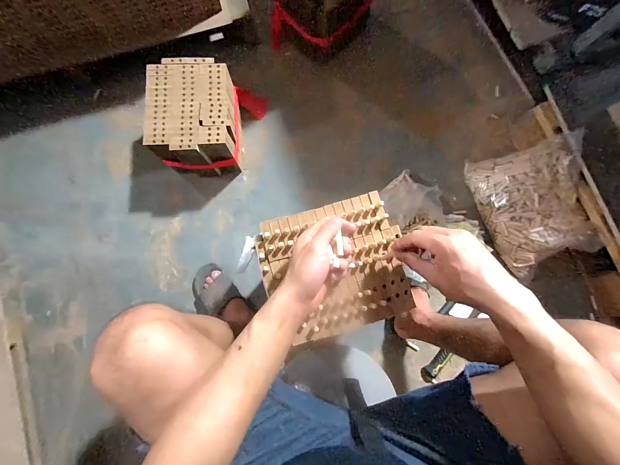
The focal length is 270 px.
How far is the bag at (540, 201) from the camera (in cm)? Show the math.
Endpoints: (473, 162), (528, 284)
Actual span ≈ 38.2 cm
Span in the image = √((528 − 473)² + (284 − 162)²) = 134 px
Distance from the camera = focal length × actual span ÷ span in the image = 270 × 38.2 ÷ 134 = 77.0 cm
